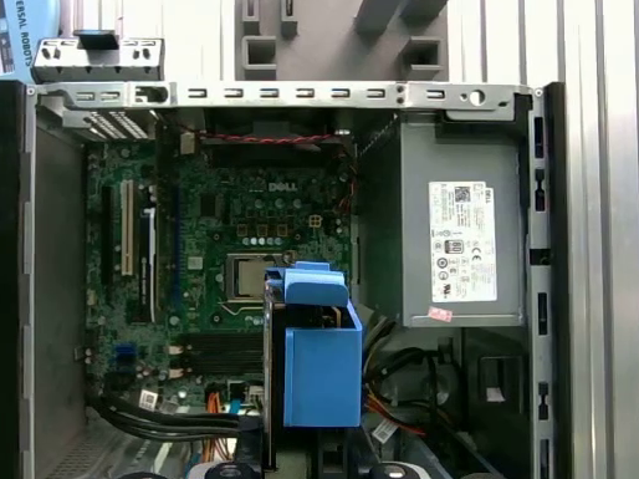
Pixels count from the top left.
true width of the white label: 0.042 m
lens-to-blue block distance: 0.122 m
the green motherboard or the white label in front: the white label
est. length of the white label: 0.077 m
